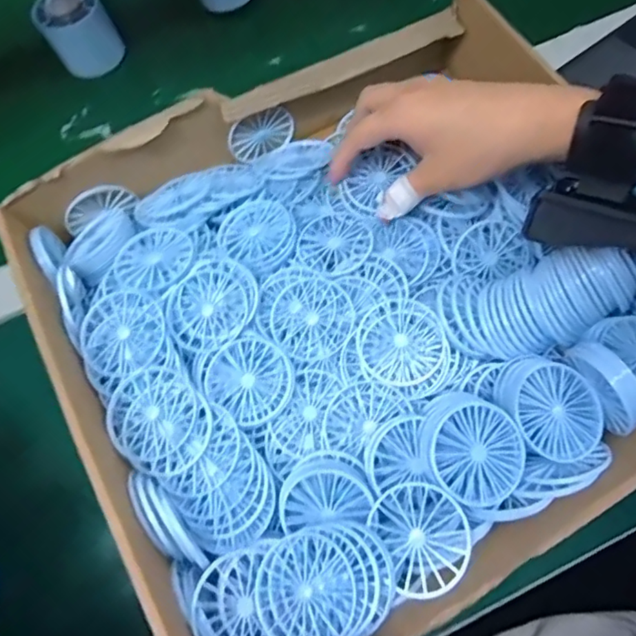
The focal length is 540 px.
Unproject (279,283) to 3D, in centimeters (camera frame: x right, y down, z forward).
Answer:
(-2.4, -2.3, 34.6)

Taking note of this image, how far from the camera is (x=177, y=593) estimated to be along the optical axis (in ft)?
0.927

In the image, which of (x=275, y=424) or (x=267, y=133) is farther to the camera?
(x=267, y=133)

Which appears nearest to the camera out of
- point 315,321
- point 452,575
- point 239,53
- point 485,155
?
point 452,575

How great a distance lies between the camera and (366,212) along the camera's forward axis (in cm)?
36.2

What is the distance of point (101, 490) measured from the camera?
275 mm

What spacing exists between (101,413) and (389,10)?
1.364ft

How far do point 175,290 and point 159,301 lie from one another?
0.012m

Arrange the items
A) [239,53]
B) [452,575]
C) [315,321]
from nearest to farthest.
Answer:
[452,575], [315,321], [239,53]

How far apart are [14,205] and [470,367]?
29.8 cm

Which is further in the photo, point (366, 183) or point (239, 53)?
point (239, 53)

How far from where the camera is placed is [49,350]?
30.8cm

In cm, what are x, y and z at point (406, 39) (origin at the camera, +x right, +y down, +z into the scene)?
(6.4, -20.2, 37.7)

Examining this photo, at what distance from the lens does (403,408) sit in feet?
1.008

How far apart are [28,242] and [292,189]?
0.567ft

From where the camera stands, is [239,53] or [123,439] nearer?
[123,439]

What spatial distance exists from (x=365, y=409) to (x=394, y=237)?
11.7 centimetres

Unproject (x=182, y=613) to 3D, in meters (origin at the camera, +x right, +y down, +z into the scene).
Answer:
(-0.065, 0.141, 0.276)

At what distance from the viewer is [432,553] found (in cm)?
26.8

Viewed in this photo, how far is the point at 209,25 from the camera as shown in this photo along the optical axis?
479 mm

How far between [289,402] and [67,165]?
0.669ft

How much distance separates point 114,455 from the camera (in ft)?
1.005

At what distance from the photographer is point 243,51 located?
465 mm
